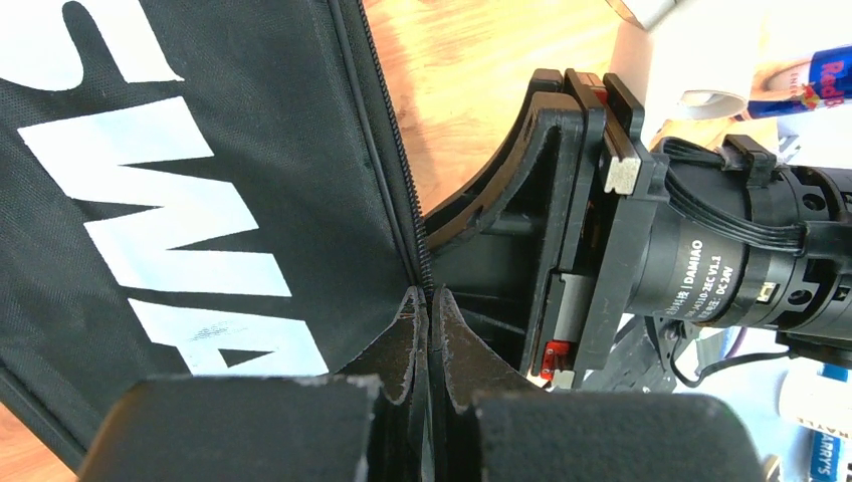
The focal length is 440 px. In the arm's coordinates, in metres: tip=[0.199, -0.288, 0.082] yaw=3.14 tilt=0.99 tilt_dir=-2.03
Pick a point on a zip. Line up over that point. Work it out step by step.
Zip: at (421, 256)
Going straight down, the gripper lands at: (383, 284)
Gap right in the picture ≈ -0.004 m
Gap up in the picture ≈ 0.013 m
Picture right, in the arm's axes = (cos(yaw), sin(yaw)) = (cos(3.14), sin(3.14)) = (-1.000, 0.002)
Picture up, in the arm's axes = (-sin(yaw), cos(yaw)) = (-0.002, -1.000)
Move = gap right × picture right + gap up × picture up = -0.004 × (-1.000, 0.002) + 0.013 × (-0.002, -1.000) = (0.004, -0.013) m
Goal = tip + move = (0.199, -0.288) + (0.004, -0.013) = (0.203, -0.301) m
Length of the move = √(0.004² + (-0.013)²) = 0.014 m
Lined up before moving (within 0.02 m)? 0.014 < 0.02, so yes
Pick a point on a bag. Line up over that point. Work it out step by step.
Bag: at (214, 253)
Going straight down, the gripper lands at: (383, 284)
Gap right in the picture ≈ -0.059 m
Gap up in the picture ≈ 0.012 m
Picture right, in the arm's axes = (cos(yaw), sin(yaw)) = (cos(3.14), sin(3.14)) = (-1.000, 0.002)
Picture up, in the arm's axes = (-sin(yaw), cos(yaw)) = (-0.002, -1.000)
Move = gap right × picture right + gap up × picture up = -0.059 × (-1.000, 0.002) + 0.012 × (-0.002, -1.000) = (0.059, -0.012) m
Goal = tip + move = (0.199, -0.288) + (0.059, -0.012) = (0.258, -0.300) m
Length of the move = √(0.059² + (-0.012)²) = 0.060 m
Lined up before moving (within 0.02 m)? 0.060 ≥ 0.02, so no
